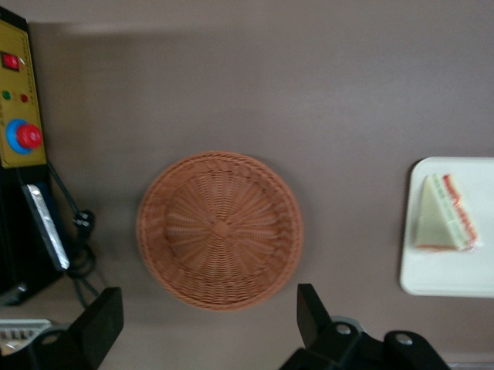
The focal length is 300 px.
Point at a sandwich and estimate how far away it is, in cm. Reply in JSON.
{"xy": [441, 215], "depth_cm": 55.4}
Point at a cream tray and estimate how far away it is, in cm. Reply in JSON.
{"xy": [440, 277], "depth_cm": 57.2}
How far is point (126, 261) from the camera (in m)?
0.599
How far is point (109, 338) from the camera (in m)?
0.129
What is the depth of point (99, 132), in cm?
56.2
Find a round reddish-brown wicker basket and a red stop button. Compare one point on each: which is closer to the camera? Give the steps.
Round reddish-brown wicker basket: pixel (220, 230), depth ≈ 57.1 cm
Red stop button: pixel (21, 127), depth ≈ 49.5 cm
Compare the depths: 49.5 < 57.1
Closer to the camera: red stop button
